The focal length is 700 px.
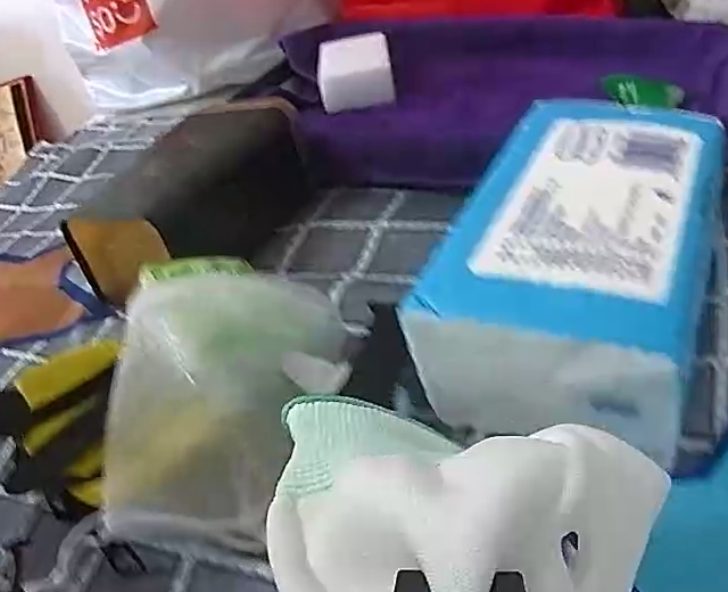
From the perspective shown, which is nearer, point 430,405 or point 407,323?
point 407,323

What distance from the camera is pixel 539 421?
0.733 feet

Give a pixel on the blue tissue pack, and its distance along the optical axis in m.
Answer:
(580, 255), 0.218 m

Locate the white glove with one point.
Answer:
[466, 506]

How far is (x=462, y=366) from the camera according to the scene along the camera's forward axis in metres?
0.222

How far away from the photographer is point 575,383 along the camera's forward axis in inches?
8.03

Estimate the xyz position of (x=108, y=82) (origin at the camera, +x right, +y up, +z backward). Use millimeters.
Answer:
(-249, 212, -630)

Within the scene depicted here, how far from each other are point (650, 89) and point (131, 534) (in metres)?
0.394

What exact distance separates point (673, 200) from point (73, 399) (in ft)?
0.814

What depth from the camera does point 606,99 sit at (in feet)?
1.402

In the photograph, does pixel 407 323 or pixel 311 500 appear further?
pixel 407 323

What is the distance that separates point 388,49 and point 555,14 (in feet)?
0.442

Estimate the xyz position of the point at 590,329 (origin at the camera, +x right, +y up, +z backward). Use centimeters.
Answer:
(6.5, -0.9, -19.4)

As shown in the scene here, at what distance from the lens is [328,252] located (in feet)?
1.172

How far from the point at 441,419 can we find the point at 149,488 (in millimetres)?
105

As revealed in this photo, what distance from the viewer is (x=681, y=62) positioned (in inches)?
17.14

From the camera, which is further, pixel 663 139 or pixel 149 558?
pixel 663 139

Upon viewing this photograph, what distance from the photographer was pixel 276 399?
0.250 meters

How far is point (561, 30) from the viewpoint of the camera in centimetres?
48.4
